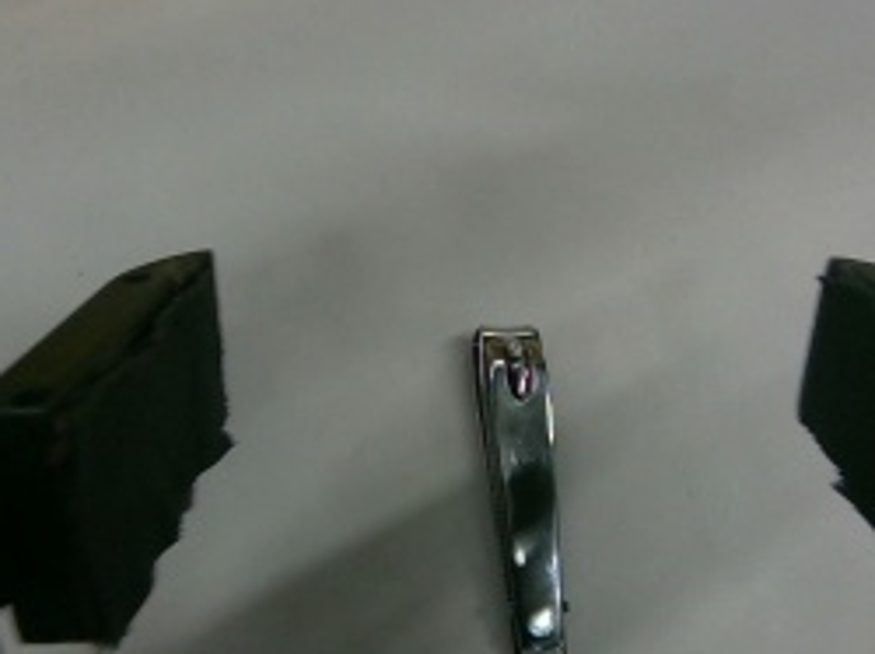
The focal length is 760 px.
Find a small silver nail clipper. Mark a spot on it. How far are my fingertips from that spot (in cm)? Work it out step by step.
Where the fingertips would meet: pixel (509, 323), depth ≈ 11.4 cm
Small silver nail clipper: pixel (516, 491), depth ≈ 13.2 cm
Ahead = object depth − fingertip depth = 13.2 − 11.4 = 1.8 cm
Right of the fingertips ≈ 0.3 cm
Down from the fingertips ≈ 3.0 cm
Distance = √(ahead² + right² + down²) = √(1.8² + 0.3² + 3.0²) = 3.5 cm
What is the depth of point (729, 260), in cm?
16.6
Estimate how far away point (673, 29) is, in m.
0.193
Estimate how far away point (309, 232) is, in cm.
15.3
